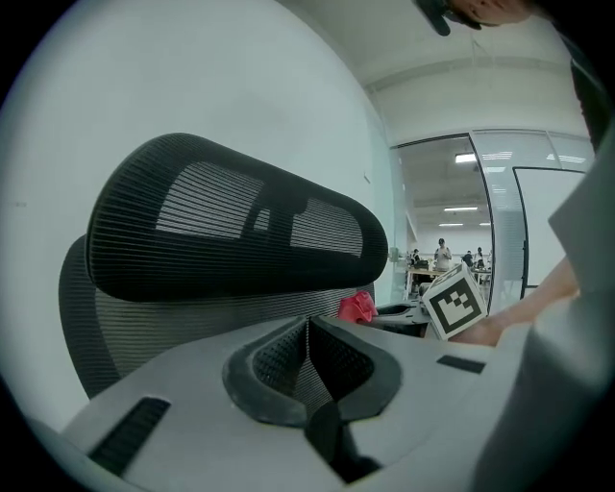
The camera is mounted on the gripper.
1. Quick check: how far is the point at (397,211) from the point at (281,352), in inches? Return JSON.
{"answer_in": 50.6}
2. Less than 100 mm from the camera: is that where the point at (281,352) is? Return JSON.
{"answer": true}
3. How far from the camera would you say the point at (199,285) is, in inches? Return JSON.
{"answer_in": 4.4}
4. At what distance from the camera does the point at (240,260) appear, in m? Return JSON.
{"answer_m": 0.134}
